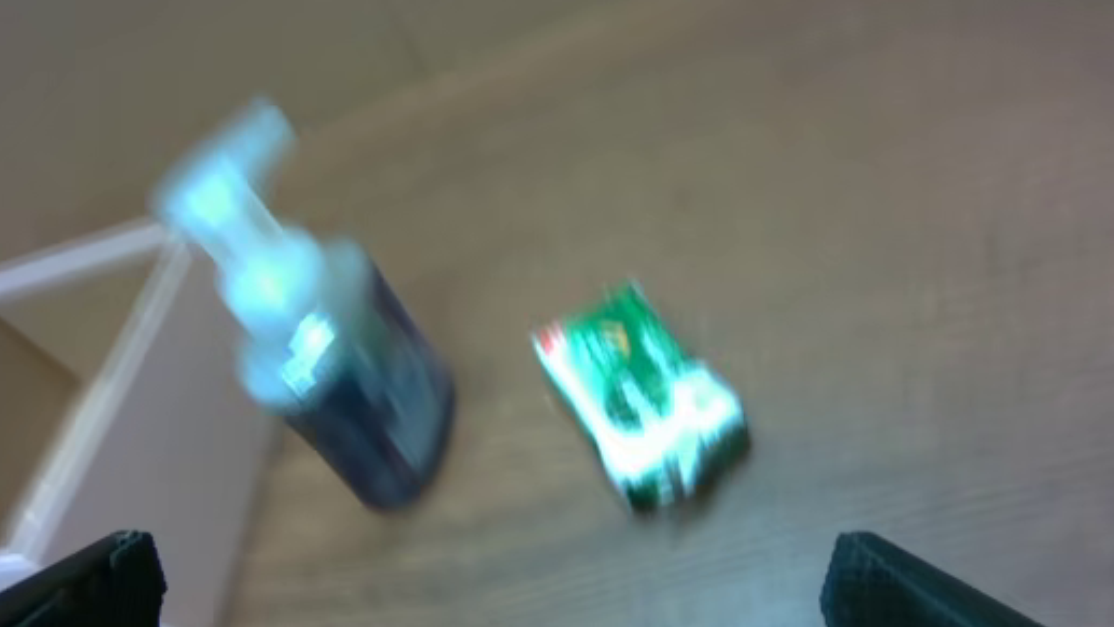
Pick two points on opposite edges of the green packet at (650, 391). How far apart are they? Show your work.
Real span ≈ 5.4 cm
Opposite edges: (586, 430), (701, 362)
Apparent span = √((701 − 586)² + (430 − 362)²) = 134 px
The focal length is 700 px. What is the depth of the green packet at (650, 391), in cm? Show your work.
Depth = focal length × real span / apparent span = 700 × 5.4 / 134 = 28.2 cm
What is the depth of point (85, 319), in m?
0.449
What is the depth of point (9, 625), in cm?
6.8
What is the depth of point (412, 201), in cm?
49.1
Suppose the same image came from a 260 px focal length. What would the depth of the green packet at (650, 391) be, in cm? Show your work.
Depth = focal length × real span / apparent span = 260 × 5.4 / 134 = 10.5 cm
